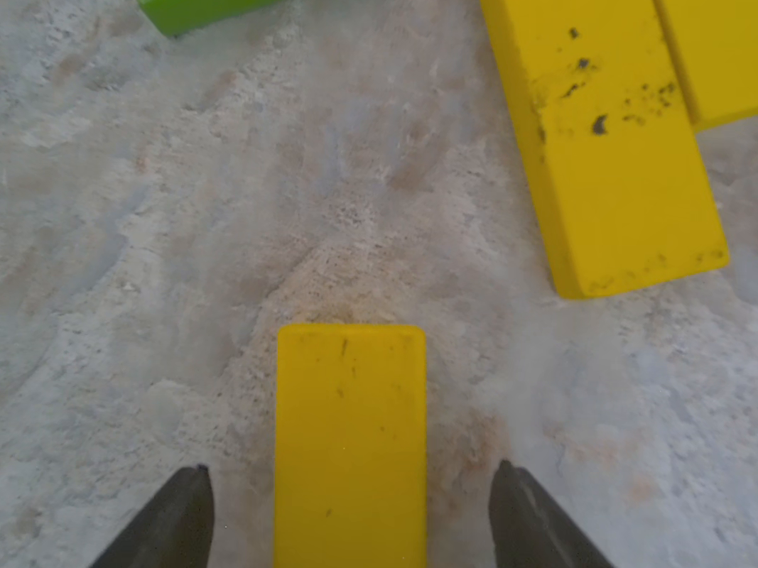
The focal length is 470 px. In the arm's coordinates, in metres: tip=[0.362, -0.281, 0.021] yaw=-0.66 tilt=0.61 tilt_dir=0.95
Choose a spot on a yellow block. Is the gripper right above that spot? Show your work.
Yellow block: pixel (351, 395)
Going straight down, the gripper lands at: (353, 483)
Gap right in the picture ≈ -0.001 m
Gap up in the picture ≈ 0.017 m
Picture right, in the arm's axes = (cos(yaw), sin(yaw)) = (cos(-0.66), sin(-0.66)) = (0.790, -0.613)
Picture up, in the arm's axes = (-sin(yaw), cos(yaw)) = (0.613, 0.790)
Move = gap right × picture right + gap up × picture up = -0.001 × (0.790, -0.613) + 0.017 × (0.613, 0.790) = (0.010, 0.014) m
New position = tip + move = (0.362, -0.281) + (0.010, 0.014) = (0.372, -0.267) m
Distance to move = √(0.010² + 0.014²) = 0.017 m
Lined up (within 0.02 m)? 0.017 < 0.02, so yes
